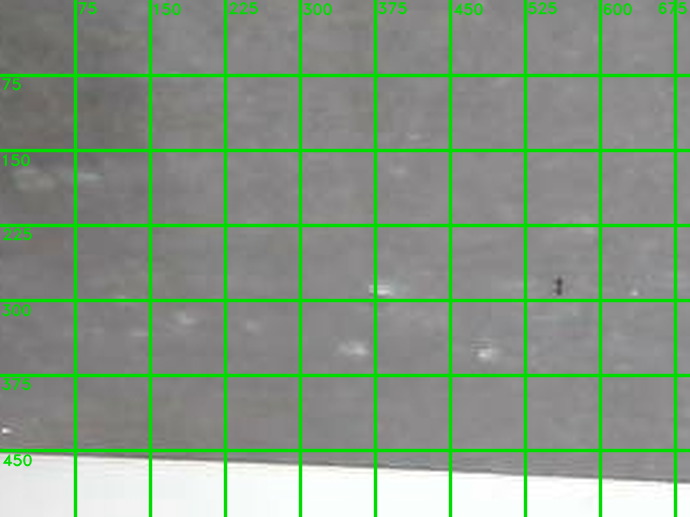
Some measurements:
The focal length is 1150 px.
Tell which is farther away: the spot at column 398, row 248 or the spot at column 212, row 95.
the spot at column 398, row 248
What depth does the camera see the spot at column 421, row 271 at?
approximately 48.2 centimeters
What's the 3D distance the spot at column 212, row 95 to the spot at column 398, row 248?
approximately 11.6 centimeters
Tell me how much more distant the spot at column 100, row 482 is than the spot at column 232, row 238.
approximately 28.8 centimeters
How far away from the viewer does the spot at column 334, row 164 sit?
approximately 41.2 centimeters
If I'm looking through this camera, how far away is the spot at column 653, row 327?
approximately 51.1 centimeters
